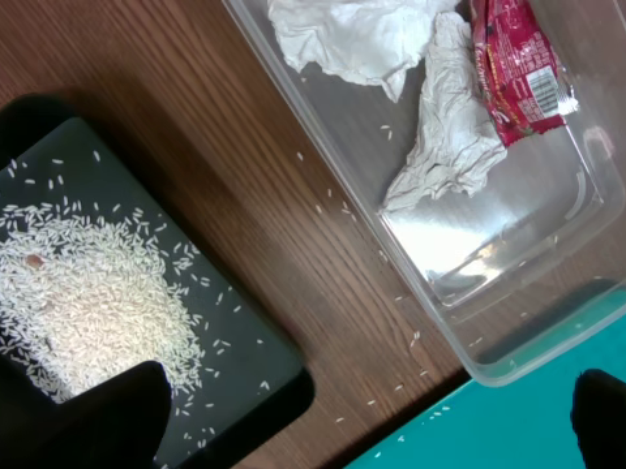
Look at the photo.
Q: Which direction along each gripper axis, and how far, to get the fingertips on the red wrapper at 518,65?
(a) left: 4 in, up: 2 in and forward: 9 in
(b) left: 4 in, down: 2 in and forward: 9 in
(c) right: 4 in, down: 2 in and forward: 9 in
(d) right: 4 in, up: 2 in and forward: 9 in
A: d
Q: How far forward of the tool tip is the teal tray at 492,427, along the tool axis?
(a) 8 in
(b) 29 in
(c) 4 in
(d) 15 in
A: a
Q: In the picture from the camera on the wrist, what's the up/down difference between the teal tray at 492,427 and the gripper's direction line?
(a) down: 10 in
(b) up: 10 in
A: a
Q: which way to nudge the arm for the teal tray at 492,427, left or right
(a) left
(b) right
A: b
